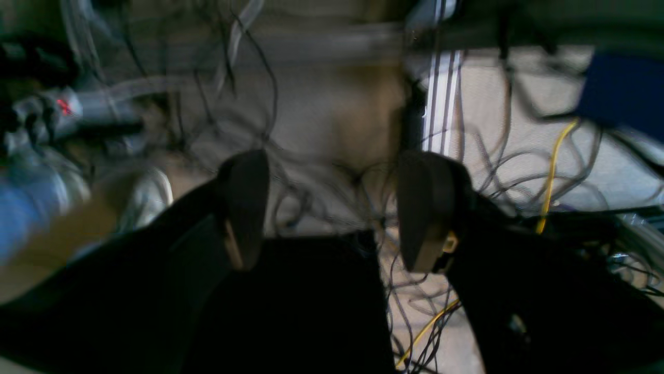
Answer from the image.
Identify whichever of the spot at pixel column 368, row 179 and the spot at pixel column 423, row 325 lies farther from the camera. spot at pixel column 423, row 325
Estimate the camera's range to the spot at pixel column 454, row 128. Answer in cm. Digits only. 53.8
How far back from the lens is the spot at pixel column 372, row 158 in cm? Digits only. 56.3
